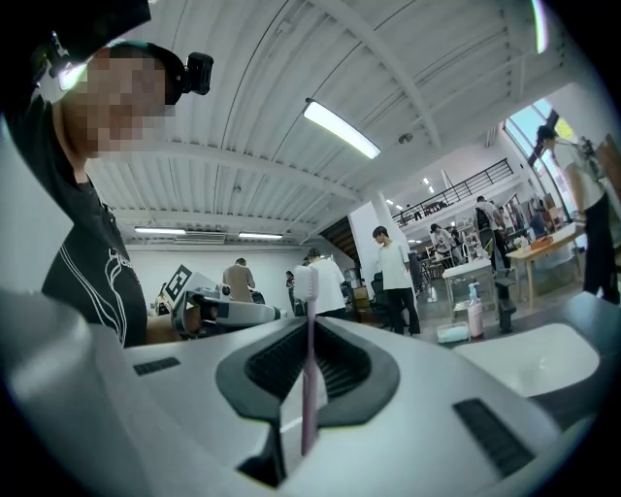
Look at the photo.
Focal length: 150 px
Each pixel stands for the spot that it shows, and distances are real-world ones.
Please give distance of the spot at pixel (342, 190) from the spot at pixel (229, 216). 2.34 meters
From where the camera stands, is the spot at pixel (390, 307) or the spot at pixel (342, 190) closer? The spot at pixel (390, 307)
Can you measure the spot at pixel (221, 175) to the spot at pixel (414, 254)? 3.90 meters
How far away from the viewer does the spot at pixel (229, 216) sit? 2.82 meters
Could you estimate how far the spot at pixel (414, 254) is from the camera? 2.84 meters
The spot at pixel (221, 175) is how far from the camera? 1.77 meters
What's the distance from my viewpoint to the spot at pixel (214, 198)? 2.20 meters
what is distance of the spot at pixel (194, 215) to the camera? 2.40 meters
